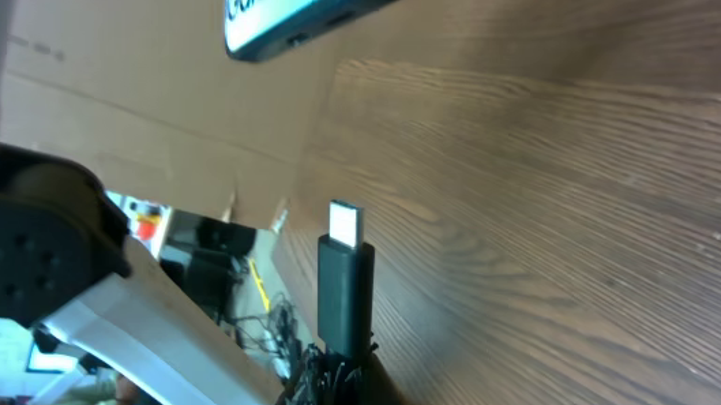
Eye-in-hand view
The depth at the surface at (127, 362) is 0.267 m.
Between the surface at (79, 82) and the surface at (489, 398), the lens is nearest to the surface at (489, 398).
For the surface at (108, 274) versus the surface at (629, 261), closer to the camera is the surface at (108, 274).
The distance between the lens and the surface at (305, 378) is 0.075 m.
The surface at (623, 120) appears at a camera distance of 0.334 m.
The vector from the surface at (489, 398) to the surface at (108, 274) has a length of 0.310 m.
